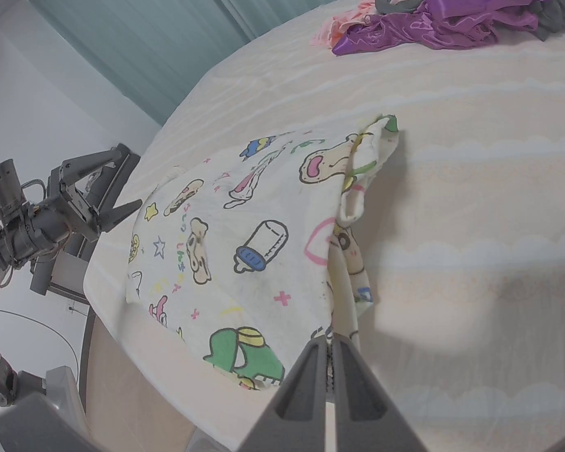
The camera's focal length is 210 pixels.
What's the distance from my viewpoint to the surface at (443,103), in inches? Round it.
5 inches

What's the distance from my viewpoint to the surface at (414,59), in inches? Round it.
7 inches

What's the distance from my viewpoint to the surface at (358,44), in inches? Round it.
9 inches

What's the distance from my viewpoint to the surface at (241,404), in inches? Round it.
5 inches

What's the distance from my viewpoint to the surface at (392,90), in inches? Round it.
7 inches

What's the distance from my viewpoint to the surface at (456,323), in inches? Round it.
3 inches

